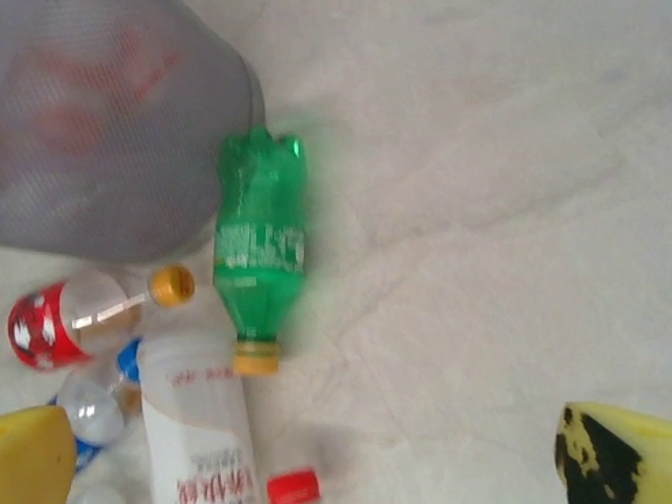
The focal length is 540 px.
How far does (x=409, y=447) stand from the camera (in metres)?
0.321

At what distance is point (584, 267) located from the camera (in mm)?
299

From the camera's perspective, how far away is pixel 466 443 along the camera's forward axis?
30.7 centimetres

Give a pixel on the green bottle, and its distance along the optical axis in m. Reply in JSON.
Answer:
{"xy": [259, 236], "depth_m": 0.333}

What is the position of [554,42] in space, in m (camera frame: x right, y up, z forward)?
(0.134, 0.129, 0.332)

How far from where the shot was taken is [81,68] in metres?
0.268

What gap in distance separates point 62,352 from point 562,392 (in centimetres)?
34.3

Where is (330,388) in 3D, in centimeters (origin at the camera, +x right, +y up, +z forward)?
(-0.4, -8.8, 35.1)

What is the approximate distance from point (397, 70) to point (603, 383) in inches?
9.35

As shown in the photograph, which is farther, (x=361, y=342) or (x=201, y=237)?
(x=201, y=237)

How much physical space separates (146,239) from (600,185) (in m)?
0.289

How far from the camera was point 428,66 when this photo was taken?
36.8 cm

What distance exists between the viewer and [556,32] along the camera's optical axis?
1.090ft

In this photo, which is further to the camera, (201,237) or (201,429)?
(201,237)

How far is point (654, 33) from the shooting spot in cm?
30.6

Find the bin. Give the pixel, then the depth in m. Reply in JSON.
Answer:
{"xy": [79, 79], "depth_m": 0.269}

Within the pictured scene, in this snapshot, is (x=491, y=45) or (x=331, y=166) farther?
(x=331, y=166)

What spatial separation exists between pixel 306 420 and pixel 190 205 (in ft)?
0.550

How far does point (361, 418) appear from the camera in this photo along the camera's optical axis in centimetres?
33.7
